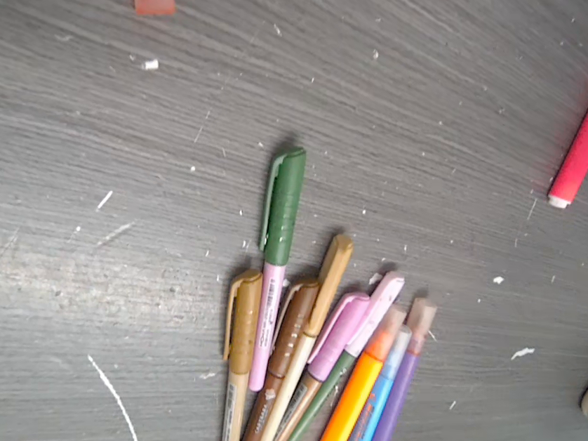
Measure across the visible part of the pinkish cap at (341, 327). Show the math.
Actual span ≈ 5.9 cm
Opposite edges: (313, 376), (362, 292)
Span in the image = √((362 − 313)² + (376 − 292)²) = 97 px
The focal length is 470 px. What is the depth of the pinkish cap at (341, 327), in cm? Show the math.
Depth = focal length × actual span ÷ span in the image = 470 × 5.9 ÷ 97 = 28.6 cm
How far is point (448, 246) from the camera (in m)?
0.333
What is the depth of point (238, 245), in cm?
24.9
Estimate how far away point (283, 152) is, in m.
0.241
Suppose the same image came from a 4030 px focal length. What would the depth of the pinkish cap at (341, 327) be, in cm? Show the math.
Depth = focal length × actual span ÷ span in the image = 4030 × 5.9 ÷ 97 = 245.1 cm
